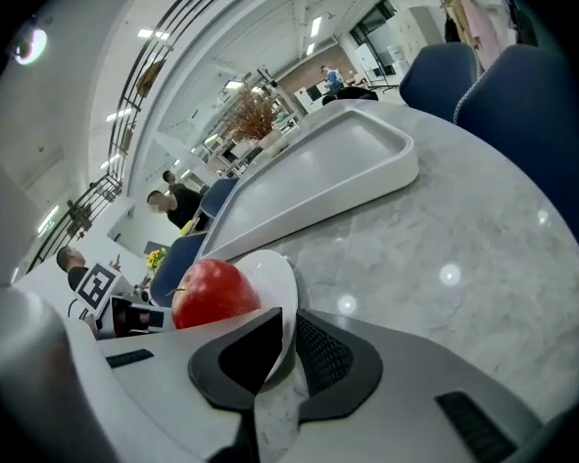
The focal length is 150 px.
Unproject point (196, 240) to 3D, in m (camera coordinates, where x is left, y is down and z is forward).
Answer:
(0.397, 0.035, 0.571)

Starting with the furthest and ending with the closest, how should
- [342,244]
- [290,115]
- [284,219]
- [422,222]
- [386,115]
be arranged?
[290,115] → [386,115] → [284,219] → [342,244] → [422,222]

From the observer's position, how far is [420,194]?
0.102 meters

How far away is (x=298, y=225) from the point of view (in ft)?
0.538

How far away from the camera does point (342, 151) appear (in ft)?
0.670

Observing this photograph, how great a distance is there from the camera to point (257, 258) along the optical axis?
0.171 m

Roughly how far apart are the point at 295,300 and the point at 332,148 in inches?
9.40

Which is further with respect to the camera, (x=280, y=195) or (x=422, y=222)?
(x=280, y=195)

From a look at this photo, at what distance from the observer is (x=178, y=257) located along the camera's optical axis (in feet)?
1.638

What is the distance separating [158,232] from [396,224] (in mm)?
6026

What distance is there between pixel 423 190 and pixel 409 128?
134mm

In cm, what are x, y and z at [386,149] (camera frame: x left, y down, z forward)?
(-11.1, -9.6, 14.1)

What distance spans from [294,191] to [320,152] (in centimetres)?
9.7

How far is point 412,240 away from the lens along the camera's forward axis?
9.0cm

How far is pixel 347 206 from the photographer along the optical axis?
13.7 centimetres

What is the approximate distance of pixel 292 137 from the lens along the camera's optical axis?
0.579m

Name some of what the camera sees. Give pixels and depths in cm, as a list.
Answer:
- apple [216, 290]: 10.2 cm

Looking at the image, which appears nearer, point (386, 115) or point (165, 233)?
point (386, 115)
